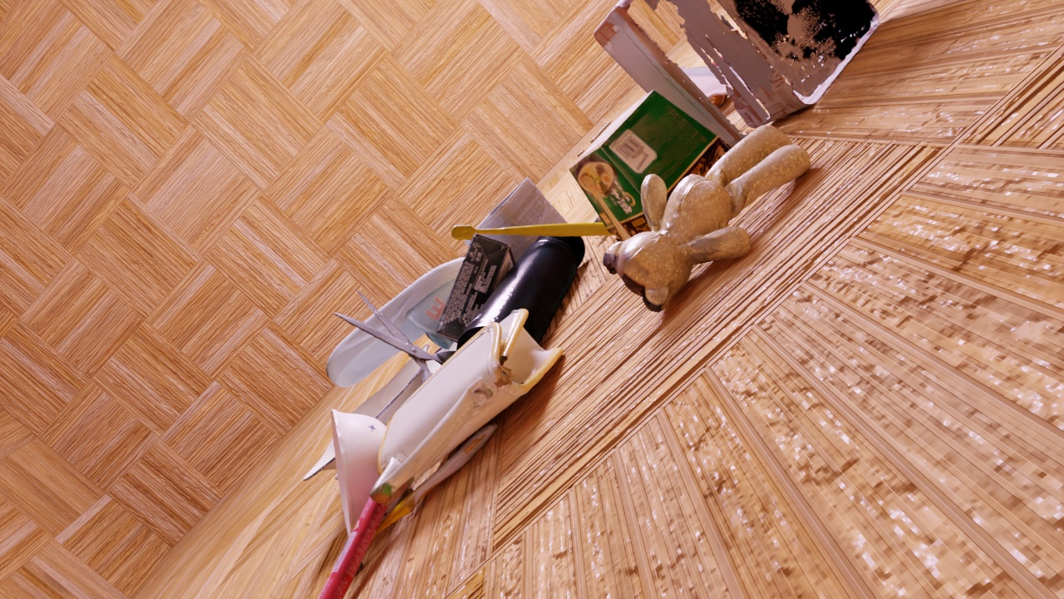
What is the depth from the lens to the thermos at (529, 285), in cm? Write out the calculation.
Edge pixels: (543, 236), (458, 347)
Physical span across the view ≈ 14.7 cm
Span in the image = √((543 - 458)² + (347 - 236)²) = 140 px
Focal length ≈ 760 px
Distance = focal length · physical span / span in the image = 760 · 14.7 / 140 = 79.8 cm
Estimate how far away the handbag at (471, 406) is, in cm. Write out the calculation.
Edge pixels: (370, 495), (554, 348)
Physical span across the view ≈ 19.2 cm
Span in the image = √((554 - 370)² + (495 - 348)²) = 236 px
Distance = focal length · physical span / span in the image = 760 · 19.2 / 236 = 61.8 cm
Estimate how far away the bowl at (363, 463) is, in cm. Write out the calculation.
Edge pixels: (344, 412), (351, 532)
Physical span across the view ≈ 11.1 cm
Span in the image = √((351 - 344)² + (532 - 412)²) = 120 px
Distance = focal length · physical span / span in the image = 760 · 11.1 / 120 = 70.3 cm
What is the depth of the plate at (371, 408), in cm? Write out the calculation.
Edge pixels: (303, 477), (419, 371)
Physical span across the view ≈ 17.1 cm
Span in the image = √((419 - 303)² + (477 - 371)²) = 157 px
Distance = focal length · physical span / span in the image = 760 · 17.1 / 157 = 82.8 cm
